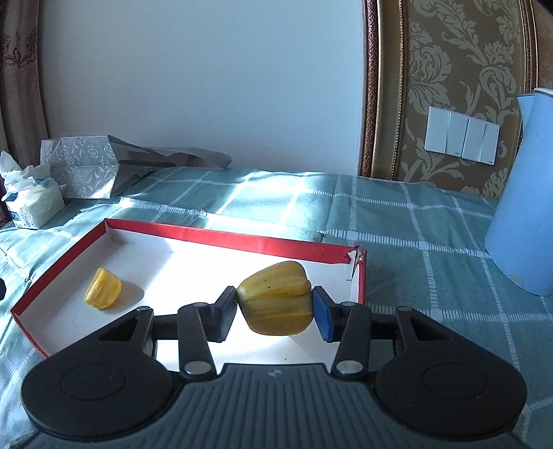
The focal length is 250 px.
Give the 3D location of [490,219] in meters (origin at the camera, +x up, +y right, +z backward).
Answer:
(0.017, 0.352, -0.311)

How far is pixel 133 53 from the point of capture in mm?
535

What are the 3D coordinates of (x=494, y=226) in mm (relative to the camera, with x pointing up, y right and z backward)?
(5, 291, -250)

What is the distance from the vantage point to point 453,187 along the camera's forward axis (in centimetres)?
45.0

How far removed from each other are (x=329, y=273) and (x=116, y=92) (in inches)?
31.94

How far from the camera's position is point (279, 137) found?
0.579 metres

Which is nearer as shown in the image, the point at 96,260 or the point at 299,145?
the point at 96,260

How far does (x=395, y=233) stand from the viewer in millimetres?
298

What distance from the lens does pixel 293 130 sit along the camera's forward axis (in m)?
0.560

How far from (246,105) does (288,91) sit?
0.107 meters

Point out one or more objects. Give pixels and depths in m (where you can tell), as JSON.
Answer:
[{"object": "teal checked cloth", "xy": [397, 235], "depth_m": 0.294}, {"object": "blue kettle", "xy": [525, 204]}]

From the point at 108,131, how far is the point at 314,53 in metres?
0.695

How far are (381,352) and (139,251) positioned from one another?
0.267 m

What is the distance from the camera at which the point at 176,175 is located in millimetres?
479

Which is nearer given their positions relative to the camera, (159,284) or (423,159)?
(159,284)

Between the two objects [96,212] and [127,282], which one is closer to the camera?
[127,282]

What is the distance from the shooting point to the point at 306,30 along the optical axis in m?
0.425

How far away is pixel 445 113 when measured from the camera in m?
0.374
